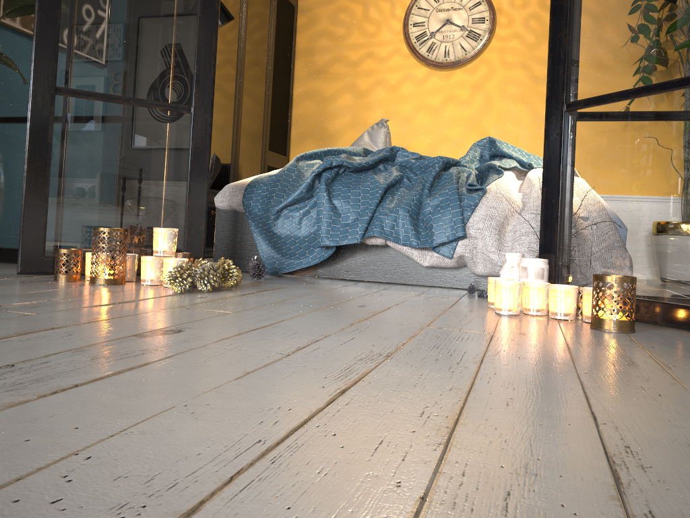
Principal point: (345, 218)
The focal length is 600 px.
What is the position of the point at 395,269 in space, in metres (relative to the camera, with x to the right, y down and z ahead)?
(0.22, 0.23, 2.63)

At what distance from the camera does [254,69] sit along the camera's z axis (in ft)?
14.5

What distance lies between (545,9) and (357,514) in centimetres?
474

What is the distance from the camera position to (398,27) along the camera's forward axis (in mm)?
4895

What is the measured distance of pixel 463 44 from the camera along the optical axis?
4.69 m

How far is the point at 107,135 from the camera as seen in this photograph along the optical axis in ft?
7.15

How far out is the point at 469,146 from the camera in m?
4.69

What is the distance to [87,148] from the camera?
2148 millimetres

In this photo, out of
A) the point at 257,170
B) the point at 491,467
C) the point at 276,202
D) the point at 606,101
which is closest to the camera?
the point at 491,467

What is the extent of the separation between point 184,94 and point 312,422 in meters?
1.88

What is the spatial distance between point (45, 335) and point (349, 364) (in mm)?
556

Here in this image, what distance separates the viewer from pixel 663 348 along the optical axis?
1.30 metres

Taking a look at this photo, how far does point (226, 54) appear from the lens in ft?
13.1

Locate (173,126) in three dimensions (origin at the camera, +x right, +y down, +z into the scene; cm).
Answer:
(-66, -35, 229)

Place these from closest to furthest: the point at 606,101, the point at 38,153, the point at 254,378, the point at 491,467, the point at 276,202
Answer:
the point at 491,467 → the point at 254,378 → the point at 606,101 → the point at 38,153 → the point at 276,202

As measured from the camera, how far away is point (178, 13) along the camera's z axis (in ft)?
7.55

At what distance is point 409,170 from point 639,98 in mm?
1240

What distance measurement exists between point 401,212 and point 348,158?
1.29ft

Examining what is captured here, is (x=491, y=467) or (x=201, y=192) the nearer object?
(x=491, y=467)

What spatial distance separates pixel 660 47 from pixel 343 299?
46.1 inches

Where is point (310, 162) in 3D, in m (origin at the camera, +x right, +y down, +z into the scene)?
(-0.17, -0.27, 2.91)

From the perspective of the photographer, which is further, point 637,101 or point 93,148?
point 93,148

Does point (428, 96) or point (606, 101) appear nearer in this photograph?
point (606, 101)
